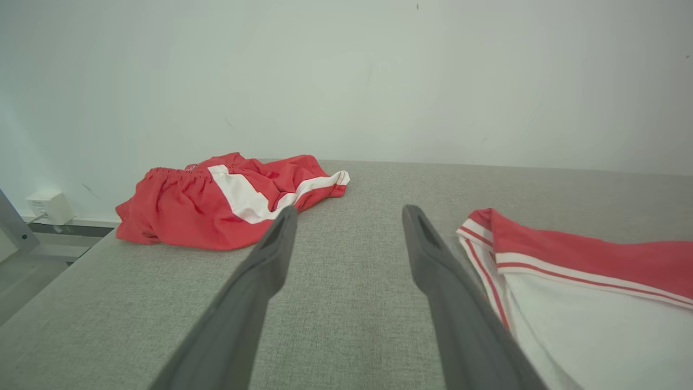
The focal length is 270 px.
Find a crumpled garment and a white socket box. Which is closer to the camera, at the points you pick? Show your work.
Crumpled garment: at (217, 201), depth ≈ 30.1 cm
White socket box: at (49, 206), depth ≈ 70.0 cm
Depths: 30.1 < 70.0
Answer: crumpled garment
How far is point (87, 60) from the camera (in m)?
0.55
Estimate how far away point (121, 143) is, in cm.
63.9
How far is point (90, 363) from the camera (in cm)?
17.6
